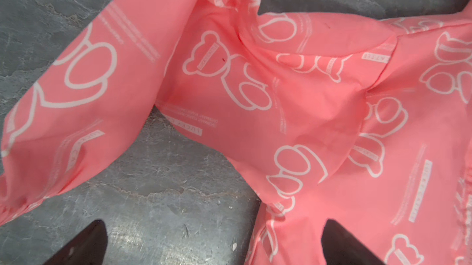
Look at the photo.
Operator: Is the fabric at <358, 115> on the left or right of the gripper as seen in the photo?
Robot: Confirmed: right.
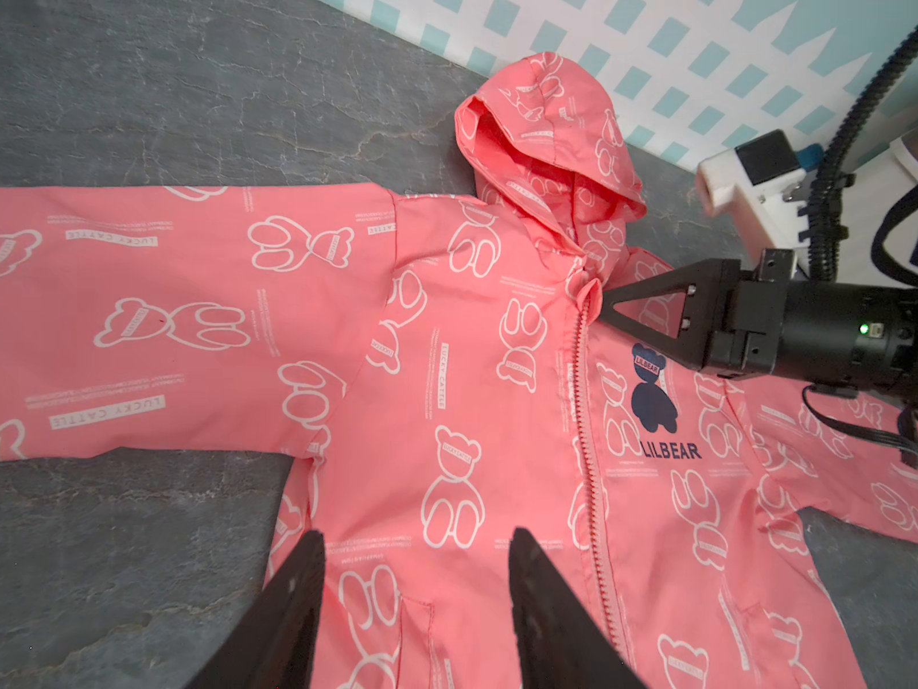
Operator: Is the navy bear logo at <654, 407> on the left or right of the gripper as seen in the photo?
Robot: Confirmed: right.
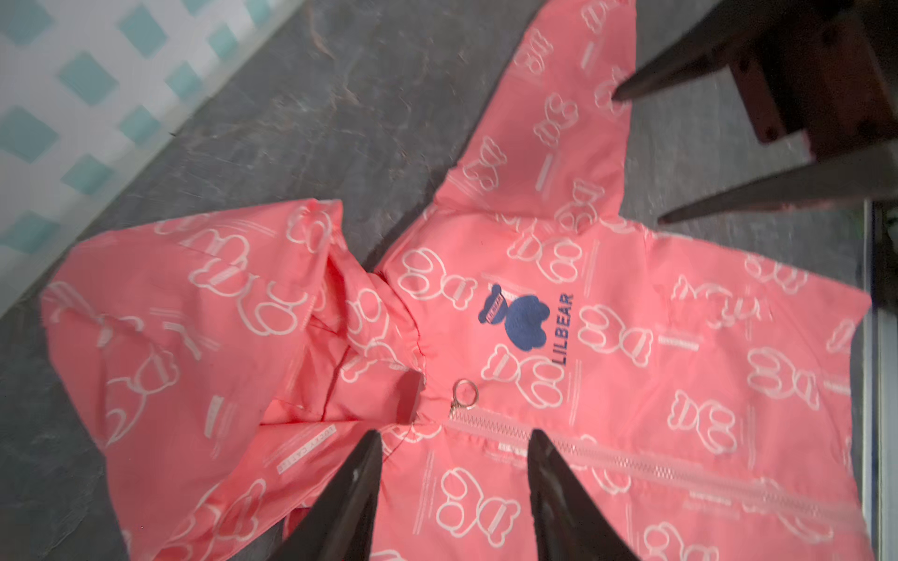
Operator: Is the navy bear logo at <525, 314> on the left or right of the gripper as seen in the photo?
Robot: Confirmed: right.
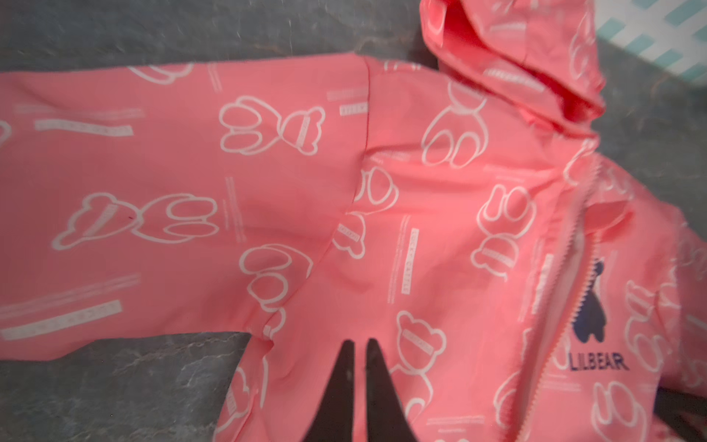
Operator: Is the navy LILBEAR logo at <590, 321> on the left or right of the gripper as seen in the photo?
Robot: Confirmed: right.
